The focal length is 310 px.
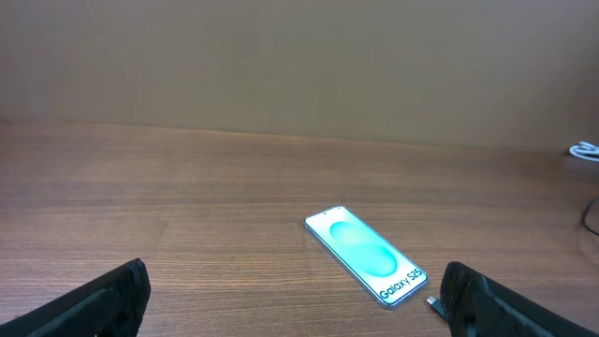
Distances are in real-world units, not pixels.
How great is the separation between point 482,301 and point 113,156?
522mm

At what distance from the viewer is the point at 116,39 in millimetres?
497

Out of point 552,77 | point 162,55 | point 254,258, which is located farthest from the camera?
point 552,77

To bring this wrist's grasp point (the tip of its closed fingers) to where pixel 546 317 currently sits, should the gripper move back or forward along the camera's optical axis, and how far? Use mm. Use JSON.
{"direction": "back", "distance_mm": 34}

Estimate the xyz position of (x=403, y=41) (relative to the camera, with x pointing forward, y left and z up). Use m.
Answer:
(0.562, -0.193, 0.238)

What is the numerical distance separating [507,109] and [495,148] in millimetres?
98

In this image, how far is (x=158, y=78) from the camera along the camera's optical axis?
537mm

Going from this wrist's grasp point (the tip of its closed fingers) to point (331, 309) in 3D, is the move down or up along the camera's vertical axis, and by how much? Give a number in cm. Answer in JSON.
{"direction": "down", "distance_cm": 9.9}

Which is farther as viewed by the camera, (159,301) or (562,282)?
(562,282)

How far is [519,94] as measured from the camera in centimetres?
65.2

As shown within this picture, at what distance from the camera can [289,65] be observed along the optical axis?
556 millimetres

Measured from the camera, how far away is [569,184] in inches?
23.45

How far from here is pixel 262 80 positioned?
564 millimetres

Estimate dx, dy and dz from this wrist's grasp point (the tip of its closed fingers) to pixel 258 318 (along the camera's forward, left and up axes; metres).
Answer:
(0.174, 0.036, -0.099)

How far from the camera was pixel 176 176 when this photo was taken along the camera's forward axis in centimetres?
44.7

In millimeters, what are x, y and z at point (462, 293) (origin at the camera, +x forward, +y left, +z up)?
(85, -46, -35)

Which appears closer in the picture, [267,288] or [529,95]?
[267,288]

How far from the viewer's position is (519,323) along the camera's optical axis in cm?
6.4

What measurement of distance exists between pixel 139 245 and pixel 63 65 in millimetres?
389

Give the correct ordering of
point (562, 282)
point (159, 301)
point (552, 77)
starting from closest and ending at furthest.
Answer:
point (159, 301)
point (562, 282)
point (552, 77)

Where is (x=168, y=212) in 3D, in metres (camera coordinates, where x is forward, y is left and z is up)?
(0.377, 0.163, -0.053)

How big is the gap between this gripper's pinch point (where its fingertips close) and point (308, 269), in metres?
0.242

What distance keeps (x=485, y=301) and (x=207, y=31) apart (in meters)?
0.547

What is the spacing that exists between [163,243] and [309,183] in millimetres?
227

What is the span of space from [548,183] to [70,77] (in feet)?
2.982

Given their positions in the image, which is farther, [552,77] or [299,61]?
[552,77]

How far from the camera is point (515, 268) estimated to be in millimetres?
368
